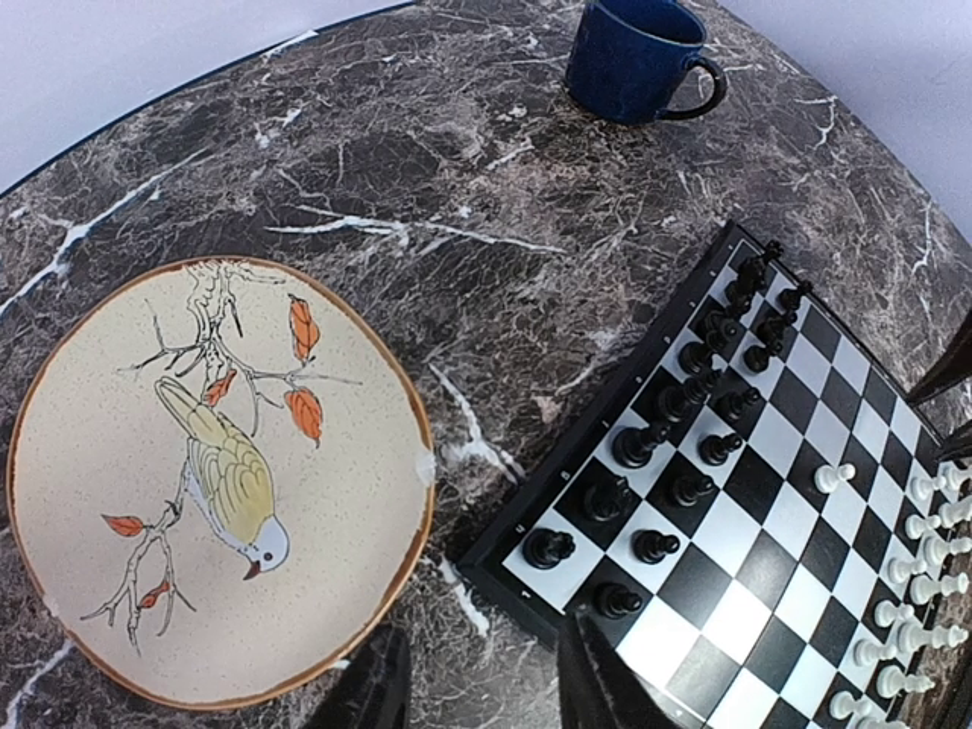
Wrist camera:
Operator: Advance the TCP 0.08 m along its approach direction: would it remain short of the white pawn located at 828,477?
Robot: yes
Operator: Is the tool tip left of the white pawn located at 828,477?
Robot: yes
Operator: Is the target, the dark blue ceramic mug located at 635,46, left or right of where the fingers are? Tell me briefly.
Robot: Right, as far as I can tell.
Operator: the move, not forward, that aims the claw at the board located at 751,618? Tell me briefly.
Robot: Shift 0.132 m to the right and 0.109 m down.
Operator: For alignment with the round beige plate located at 220,467, what lateral step should the arm take? Tell me briefly.
Robot: It's 0.114 m to the left.
Operator: How far must I push the gripper forward so the fingertips line up with the board located at 751,618? Tell me briefly.
Robot: 0.079 m from the fingertips.
Operator: Based on the wrist camera, what up or down move of the end effector aligns it with the dark blue ceramic mug located at 635,46? Tell me briefly.
Robot: A correction of 0.163 m up.
